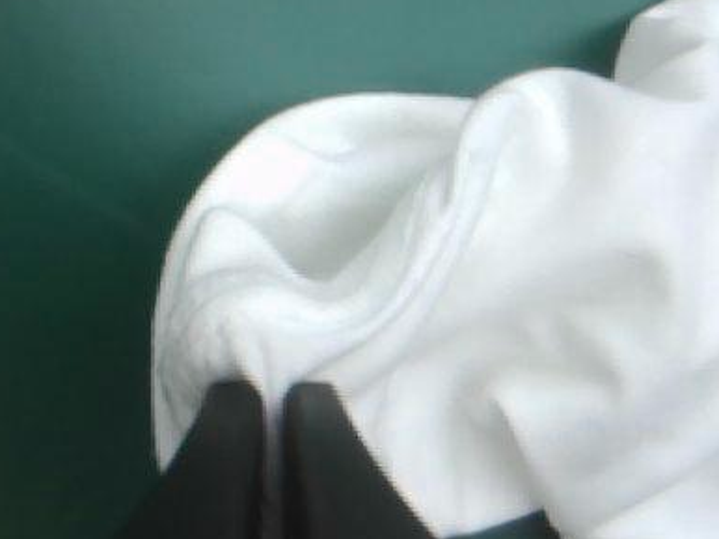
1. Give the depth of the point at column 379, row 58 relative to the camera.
~183mm
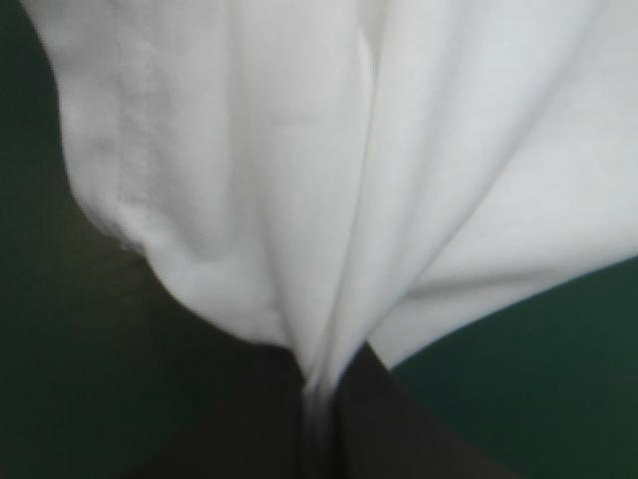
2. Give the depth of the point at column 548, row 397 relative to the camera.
~163mm
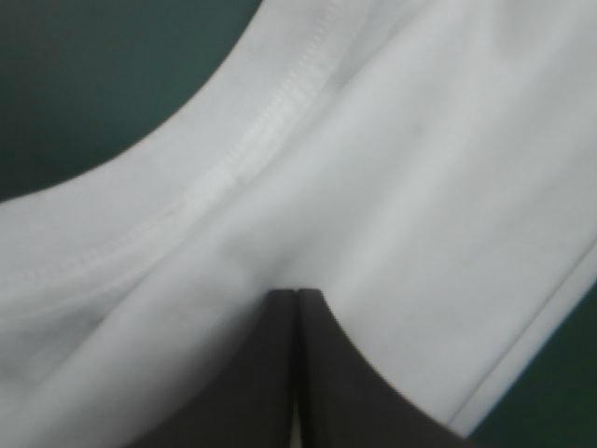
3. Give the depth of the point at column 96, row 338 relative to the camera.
~113mm
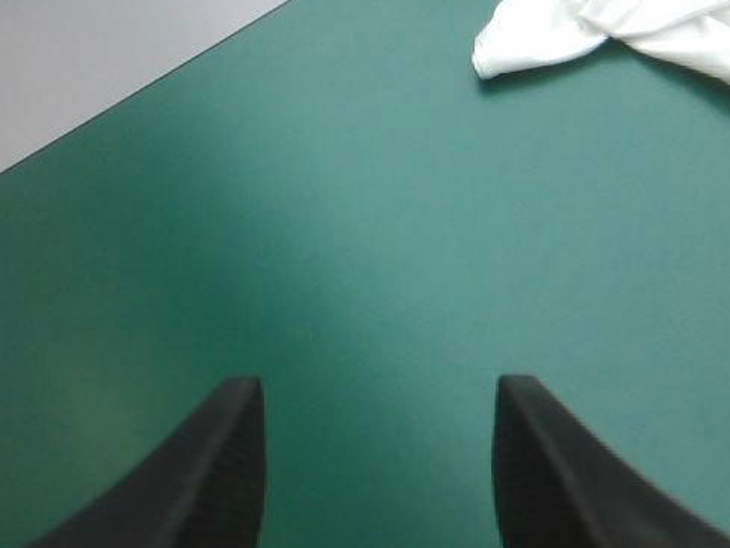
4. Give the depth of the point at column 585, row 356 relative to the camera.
~460mm
